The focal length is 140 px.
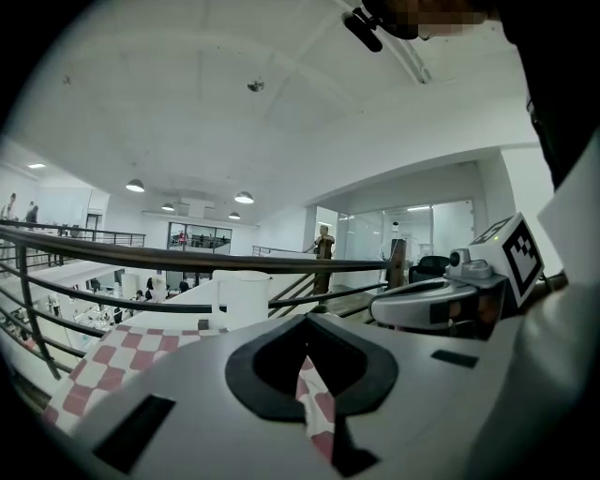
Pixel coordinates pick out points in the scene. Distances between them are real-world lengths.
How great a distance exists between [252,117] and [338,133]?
5.854ft

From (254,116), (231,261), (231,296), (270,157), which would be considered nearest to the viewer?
(231,296)

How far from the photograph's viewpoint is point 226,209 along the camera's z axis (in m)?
5.718

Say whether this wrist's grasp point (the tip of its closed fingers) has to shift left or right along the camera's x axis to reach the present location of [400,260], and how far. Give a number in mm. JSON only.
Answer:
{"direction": "right", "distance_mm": 1129}

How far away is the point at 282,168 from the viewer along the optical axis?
158.57 inches

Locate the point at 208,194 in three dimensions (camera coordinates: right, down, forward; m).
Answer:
(-3.966, -2.012, 5.182)

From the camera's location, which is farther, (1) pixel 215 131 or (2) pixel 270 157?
(2) pixel 270 157

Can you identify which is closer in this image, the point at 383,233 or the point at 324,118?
the point at 324,118

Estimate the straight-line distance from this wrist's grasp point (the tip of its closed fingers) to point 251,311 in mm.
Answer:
366

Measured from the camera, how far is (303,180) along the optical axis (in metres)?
3.243

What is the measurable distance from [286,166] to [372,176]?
9.791 feet

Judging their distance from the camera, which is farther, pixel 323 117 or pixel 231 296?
pixel 323 117

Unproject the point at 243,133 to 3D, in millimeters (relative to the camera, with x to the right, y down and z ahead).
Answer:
(-1372, -2520, 2669)

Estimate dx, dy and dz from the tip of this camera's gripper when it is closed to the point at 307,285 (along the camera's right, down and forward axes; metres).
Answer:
(0.093, 0.752, 2.440)

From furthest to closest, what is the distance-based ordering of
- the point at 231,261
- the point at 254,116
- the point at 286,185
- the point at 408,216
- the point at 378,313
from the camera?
the point at 286,185, the point at 408,216, the point at 254,116, the point at 231,261, the point at 378,313

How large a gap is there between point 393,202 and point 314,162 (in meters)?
2.166

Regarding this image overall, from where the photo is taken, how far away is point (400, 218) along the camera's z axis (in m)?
3.250

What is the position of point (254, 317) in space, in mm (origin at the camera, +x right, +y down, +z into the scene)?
(-150, 236, 399)

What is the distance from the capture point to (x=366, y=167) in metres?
1.826

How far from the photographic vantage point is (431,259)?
1.057 m

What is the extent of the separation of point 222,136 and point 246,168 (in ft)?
4.454

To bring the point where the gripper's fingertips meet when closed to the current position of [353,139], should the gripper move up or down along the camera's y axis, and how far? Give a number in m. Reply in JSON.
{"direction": "up", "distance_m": 1.788}

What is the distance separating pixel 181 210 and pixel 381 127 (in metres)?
7.147

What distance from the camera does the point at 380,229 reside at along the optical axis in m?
3.752

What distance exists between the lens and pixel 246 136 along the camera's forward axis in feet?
9.067

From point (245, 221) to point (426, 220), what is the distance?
6.327m

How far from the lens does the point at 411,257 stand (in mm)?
2984
